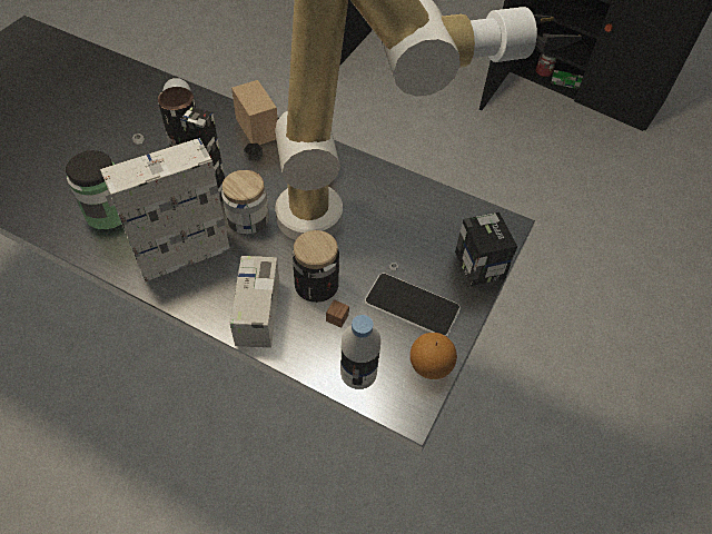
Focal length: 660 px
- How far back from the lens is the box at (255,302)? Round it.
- 103 centimeters
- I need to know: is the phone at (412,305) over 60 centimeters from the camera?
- Yes
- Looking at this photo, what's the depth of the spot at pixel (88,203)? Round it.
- 113 centimeters
